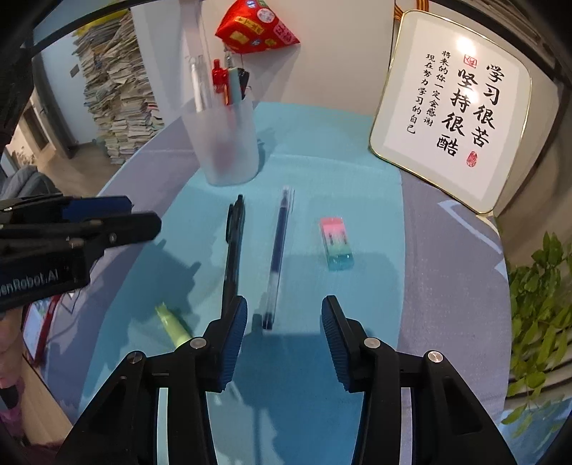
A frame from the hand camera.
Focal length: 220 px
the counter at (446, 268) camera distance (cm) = 16.6
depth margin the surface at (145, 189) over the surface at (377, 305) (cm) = 9.2
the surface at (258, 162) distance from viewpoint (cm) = 23.7
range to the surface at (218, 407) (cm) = 11.8
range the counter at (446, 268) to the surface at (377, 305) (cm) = 8.6
